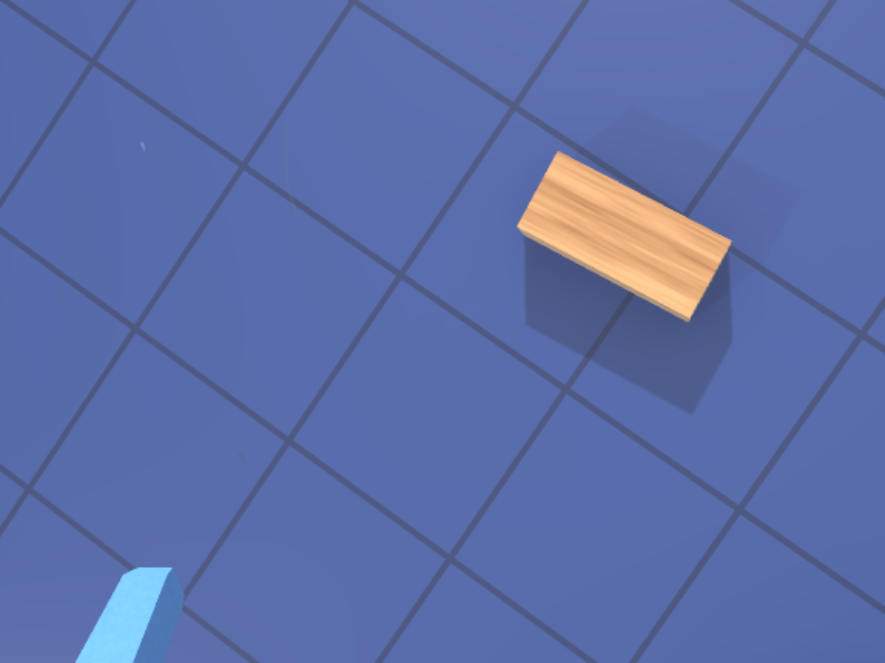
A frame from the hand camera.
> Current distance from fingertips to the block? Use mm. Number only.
100
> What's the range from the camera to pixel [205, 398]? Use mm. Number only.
223
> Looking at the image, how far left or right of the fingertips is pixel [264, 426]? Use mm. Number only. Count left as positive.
+68
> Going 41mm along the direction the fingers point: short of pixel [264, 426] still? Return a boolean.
true
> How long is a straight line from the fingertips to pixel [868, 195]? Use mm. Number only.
128
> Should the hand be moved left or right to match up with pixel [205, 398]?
left
